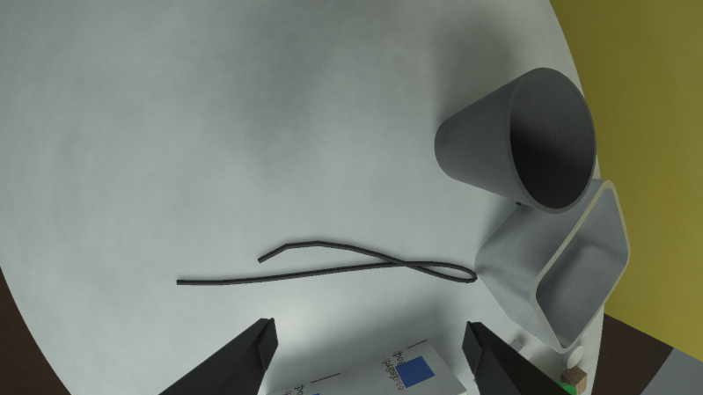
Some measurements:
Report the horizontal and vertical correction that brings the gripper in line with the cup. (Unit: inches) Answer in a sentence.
It needs 5.2 inches right and 3.8 inches up.
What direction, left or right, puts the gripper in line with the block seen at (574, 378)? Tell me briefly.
Easy: right.
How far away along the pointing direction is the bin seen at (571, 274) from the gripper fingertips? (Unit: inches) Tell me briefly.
Roughly 6.0 inches.
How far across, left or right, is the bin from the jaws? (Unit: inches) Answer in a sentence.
I'd say 9.5 inches right.
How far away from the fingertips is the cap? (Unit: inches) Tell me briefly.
About 16.1 inches straight-line.
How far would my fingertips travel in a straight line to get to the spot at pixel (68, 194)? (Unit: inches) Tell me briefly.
Roughly 11.8 inches.
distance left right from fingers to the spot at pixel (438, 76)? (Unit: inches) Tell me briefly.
For the spot at pixel (438, 76): 2.4 inches right.
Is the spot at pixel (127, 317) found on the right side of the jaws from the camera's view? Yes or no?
no
